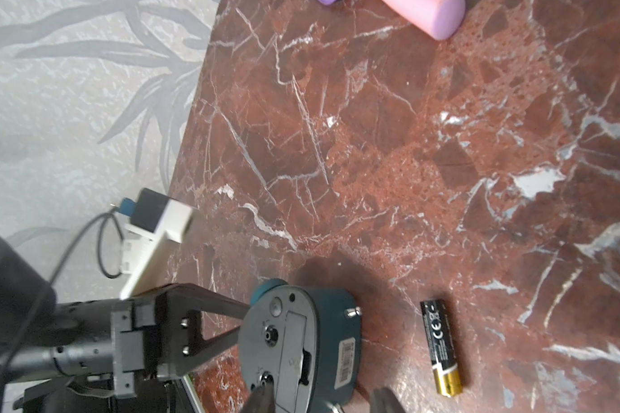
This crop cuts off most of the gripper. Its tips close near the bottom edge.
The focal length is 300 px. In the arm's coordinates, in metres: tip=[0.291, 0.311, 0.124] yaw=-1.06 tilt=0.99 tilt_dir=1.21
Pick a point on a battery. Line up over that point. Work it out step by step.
Battery: at (445, 366)
Where the gripper would land: (457, 357)
Offset right in the picture ≈ -0.006 m
Offset up in the picture ≈ -0.005 m
Picture right, in the arm's axes = (cos(yaw), sin(yaw)) = (cos(-1.06), sin(-1.06)) = (0.489, -0.872)
Picture up, in the arm's axes = (-sin(yaw), cos(yaw)) = (0.872, 0.489)
Move = offset right × picture right + offset up × picture up = -0.006 × (0.489, -0.872) + (-0.005) × (0.872, 0.489) = (-0.007, 0.003) m
Goal = tip + move = (0.291, 0.311) + (-0.007, 0.003) = (0.284, 0.314) m
Distance to move = √((-0.007)² + 0.003²) = 0.008 m
Already lined up (within 0.02 m)? 0.008 < 0.02, so yes
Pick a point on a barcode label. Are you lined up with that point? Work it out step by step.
Barcode label: at (346, 346)
Where the gripper would land: (457, 357)
Offset right in the picture ≈ -0.068 m
Offset up in the picture ≈ 0.001 m
Picture right, in the arm's axes = (cos(yaw), sin(yaw)) = (cos(-1.06), sin(-1.06)) = (0.489, -0.872)
Picture up, in the arm's axes = (-sin(yaw), cos(yaw)) = (0.872, 0.489)
Move = offset right × picture right + offset up × picture up = -0.068 × (0.489, -0.872) + 0.001 × (0.872, 0.489) = (-0.032, 0.060) m
Goal = tip + move = (0.291, 0.311) + (-0.032, 0.060) = (0.259, 0.371) m
Distance to move = √((-0.032)² + 0.060²) = 0.068 m
Lined up (within 0.02 m)? 0.068 ≥ 0.02, so no
